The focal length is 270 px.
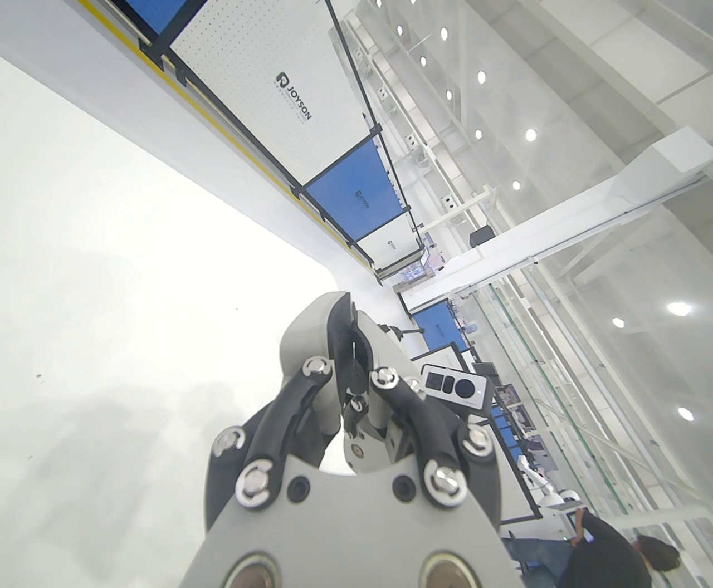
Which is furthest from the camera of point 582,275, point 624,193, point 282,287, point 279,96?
point 582,275

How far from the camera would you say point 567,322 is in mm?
4226

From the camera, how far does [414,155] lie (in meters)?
5.084

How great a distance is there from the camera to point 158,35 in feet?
4.128

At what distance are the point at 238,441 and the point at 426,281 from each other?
12.761 ft

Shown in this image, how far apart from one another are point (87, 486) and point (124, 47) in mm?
2064

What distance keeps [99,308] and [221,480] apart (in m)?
0.236

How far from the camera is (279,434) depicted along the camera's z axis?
73 mm

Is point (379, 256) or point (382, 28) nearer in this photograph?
point (379, 256)

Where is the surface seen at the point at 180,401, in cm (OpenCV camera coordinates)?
(-16.5, 8.7, 23.8)

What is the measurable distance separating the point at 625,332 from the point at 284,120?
4790 mm

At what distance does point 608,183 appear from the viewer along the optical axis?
2.385 meters

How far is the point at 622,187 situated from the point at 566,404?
369.0 cm

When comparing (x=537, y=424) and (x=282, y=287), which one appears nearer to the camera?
(x=282, y=287)

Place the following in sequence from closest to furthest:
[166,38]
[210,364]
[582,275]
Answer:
[210,364] → [166,38] → [582,275]

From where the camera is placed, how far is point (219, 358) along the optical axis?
0.976 feet

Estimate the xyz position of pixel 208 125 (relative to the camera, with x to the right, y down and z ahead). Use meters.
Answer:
(-0.915, -1.176, 1.574)

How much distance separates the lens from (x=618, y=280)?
3165mm

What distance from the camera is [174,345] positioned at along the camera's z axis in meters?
0.256

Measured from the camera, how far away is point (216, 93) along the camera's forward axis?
151.8 centimetres

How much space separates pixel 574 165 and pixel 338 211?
113.23 inches

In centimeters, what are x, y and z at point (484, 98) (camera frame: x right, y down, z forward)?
(202.8, -327.5, 381.3)

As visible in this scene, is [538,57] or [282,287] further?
[538,57]
